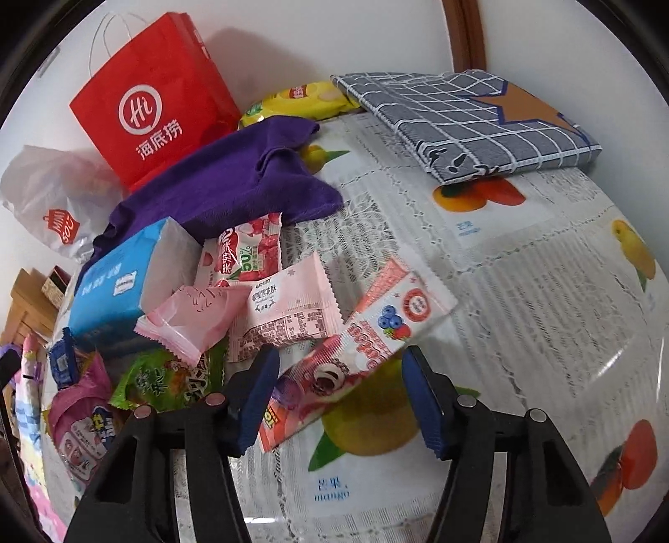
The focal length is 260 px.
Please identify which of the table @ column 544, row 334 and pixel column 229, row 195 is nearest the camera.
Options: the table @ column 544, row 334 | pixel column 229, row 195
the table @ column 544, row 334
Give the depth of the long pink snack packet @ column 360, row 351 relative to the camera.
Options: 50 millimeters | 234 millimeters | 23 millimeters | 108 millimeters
108 millimeters
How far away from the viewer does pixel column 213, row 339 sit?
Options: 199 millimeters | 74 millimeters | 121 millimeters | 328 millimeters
121 millimeters
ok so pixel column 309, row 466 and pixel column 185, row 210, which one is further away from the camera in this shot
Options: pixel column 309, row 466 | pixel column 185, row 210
pixel column 185, row 210
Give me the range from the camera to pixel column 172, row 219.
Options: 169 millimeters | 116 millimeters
169 millimeters
